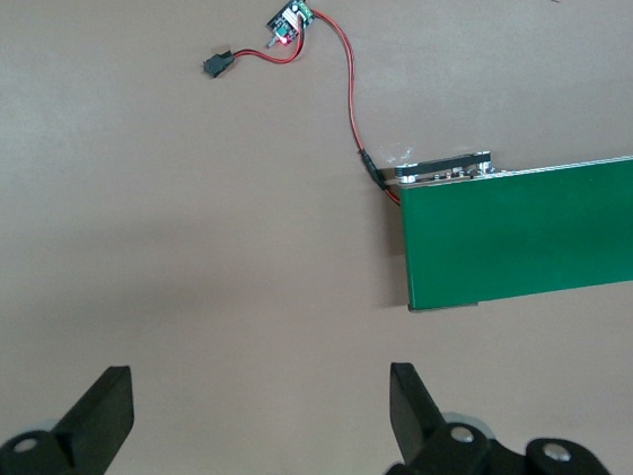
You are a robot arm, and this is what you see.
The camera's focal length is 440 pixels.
### How far left or right of the fingertips is the long dark-green conveyor belt at column 526, row 232 (cm)? No need to be exact.
right by 29

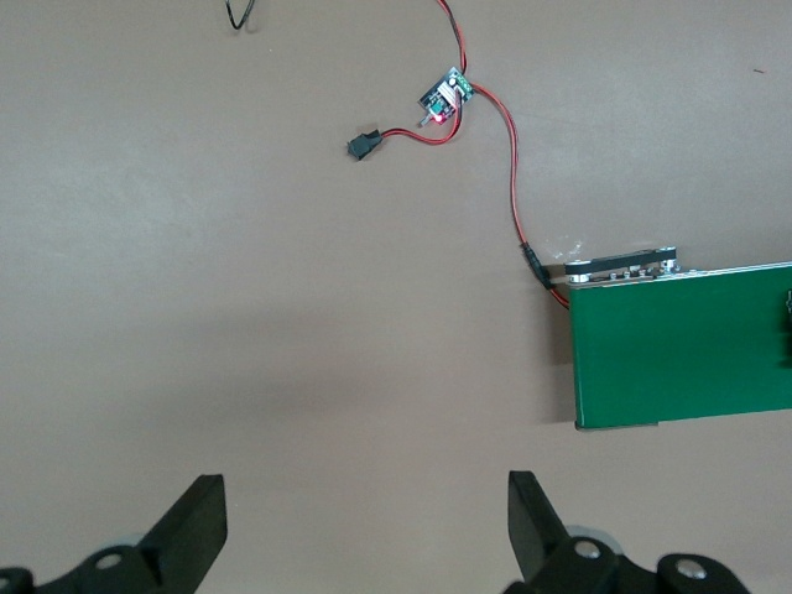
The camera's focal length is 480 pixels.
### How far left or right of the fingertips is the small circuit board at column 442, row 97 (cm)? No need to be exact.
right by 5

